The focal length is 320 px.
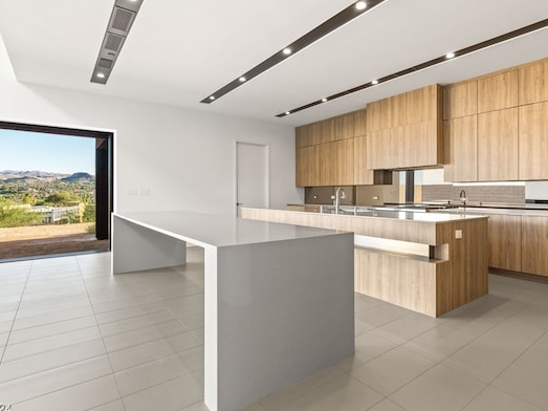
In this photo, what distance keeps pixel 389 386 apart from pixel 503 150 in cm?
369

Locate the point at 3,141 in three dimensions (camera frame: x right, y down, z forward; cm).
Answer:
(-390, -94, 475)

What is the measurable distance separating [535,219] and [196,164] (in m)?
5.22

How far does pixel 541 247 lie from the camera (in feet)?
11.2

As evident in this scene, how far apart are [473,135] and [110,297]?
483cm

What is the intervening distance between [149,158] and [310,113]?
310 centimetres

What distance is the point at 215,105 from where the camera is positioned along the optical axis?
18.5 ft

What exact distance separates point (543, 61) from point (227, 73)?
3.79m

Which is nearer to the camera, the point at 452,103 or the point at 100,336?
the point at 100,336

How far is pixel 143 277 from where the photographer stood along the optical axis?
391cm

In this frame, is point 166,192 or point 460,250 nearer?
point 460,250

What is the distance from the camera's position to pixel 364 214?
3414 millimetres

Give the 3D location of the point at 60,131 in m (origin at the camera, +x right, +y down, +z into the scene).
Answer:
(-3.32, -1.16, 5.06)

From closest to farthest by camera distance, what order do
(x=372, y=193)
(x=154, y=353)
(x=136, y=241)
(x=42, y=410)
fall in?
1. (x=42, y=410)
2. (x=154, y=353)
3. (x=136, y=241)
4. (x=372, y=193)

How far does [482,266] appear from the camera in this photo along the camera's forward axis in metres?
2.99

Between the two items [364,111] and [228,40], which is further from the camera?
[364,111]

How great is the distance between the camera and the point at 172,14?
2.74 meters

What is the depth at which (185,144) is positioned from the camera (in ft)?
19.4

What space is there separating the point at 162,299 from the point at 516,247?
13.1ft

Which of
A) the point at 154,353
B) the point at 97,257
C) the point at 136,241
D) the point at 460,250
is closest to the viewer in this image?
the point at 154,353

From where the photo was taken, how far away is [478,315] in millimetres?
2577

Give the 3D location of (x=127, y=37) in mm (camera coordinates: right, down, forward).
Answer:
(-1455, -1679, 3184)

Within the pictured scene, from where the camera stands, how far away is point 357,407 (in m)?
1.49
